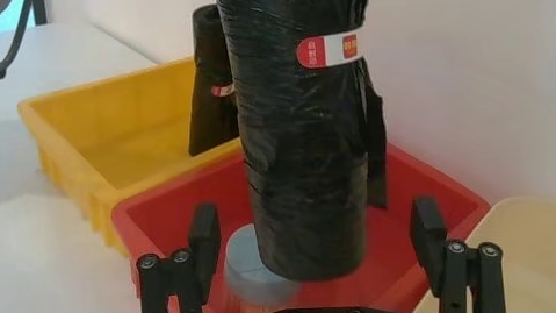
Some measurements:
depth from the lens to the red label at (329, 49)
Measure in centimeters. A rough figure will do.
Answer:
15cm.
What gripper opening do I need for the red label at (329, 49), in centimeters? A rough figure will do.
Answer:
1cm.
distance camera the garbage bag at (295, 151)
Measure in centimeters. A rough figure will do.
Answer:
16cm.
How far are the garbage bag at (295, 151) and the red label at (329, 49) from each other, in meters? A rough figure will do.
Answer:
0.04m.
